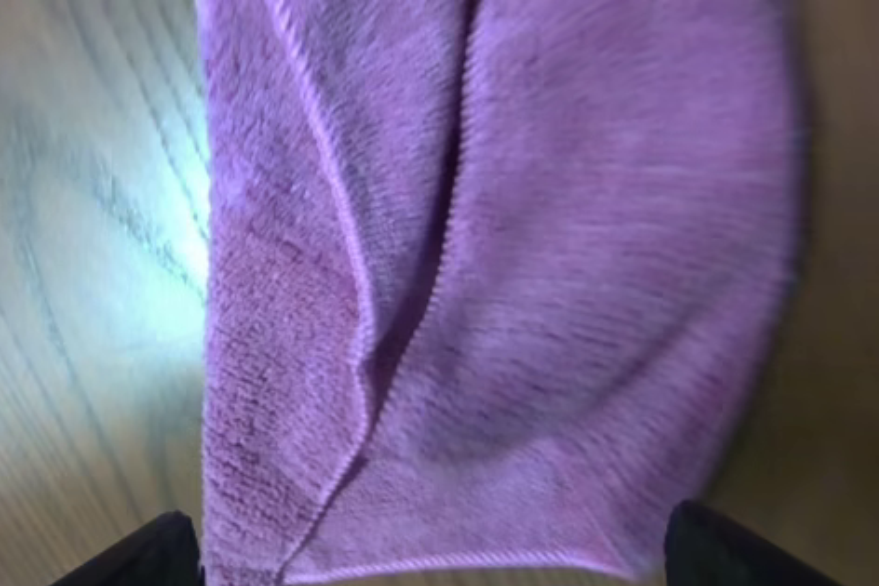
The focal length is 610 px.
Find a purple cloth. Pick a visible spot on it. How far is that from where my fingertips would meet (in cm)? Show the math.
Where the fingertips would meet: pixel (417, 553), depth ≈ 9.5 cm
Purple cloth: pixel (475, 387), depth ≈ 16.6 cm
Ahead = object depth - fingertip depth = 16.6 - 9.5 = 7.1 cm
Right of the fingertips ≈ 1.6 cm
Down from the fingertips ≈ -1.9 cm
Straight-line distance = √(ahead² + right² + down²) = √(7.1² + 1.6² + (-1.9)²) = 7.5 cm
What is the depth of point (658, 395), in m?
0.160
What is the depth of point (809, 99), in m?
0.138
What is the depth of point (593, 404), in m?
0.163
